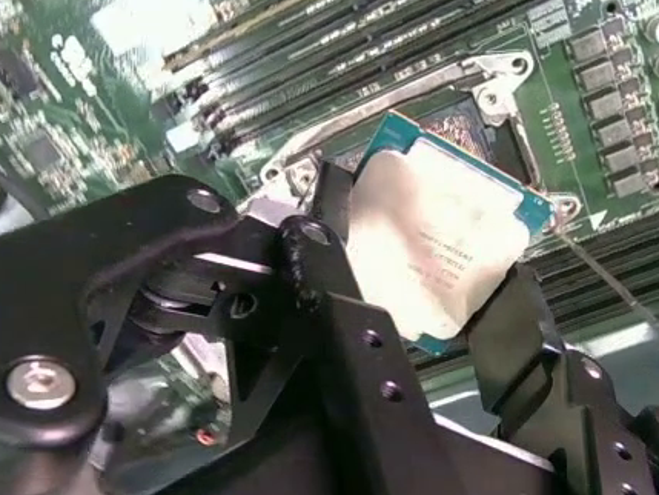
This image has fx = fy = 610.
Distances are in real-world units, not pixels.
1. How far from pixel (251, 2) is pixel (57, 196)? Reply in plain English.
From pixel (57, 196) to pixel (251, 2) it is 0.109 m.
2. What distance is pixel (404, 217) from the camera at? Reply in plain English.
The z-distance from the camera to pixel (404, 217) is 0.142 m.
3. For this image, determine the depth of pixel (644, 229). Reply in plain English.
The picture puts pixel (644, 229) at a depth of 0.221 m.
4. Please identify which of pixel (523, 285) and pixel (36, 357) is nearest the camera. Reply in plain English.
When pixel (523, 285) and pixel (36, 357) are compared by distance to the camera, the closer is pixel (36, 357).
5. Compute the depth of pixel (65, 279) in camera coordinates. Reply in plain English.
The distance between the lens and pixel (65, 279) is 0.076 m.
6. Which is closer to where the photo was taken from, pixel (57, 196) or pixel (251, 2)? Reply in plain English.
Out of pixel (57, 196) and pixel (251, 2), closest to the camera is pixel (251, 2).
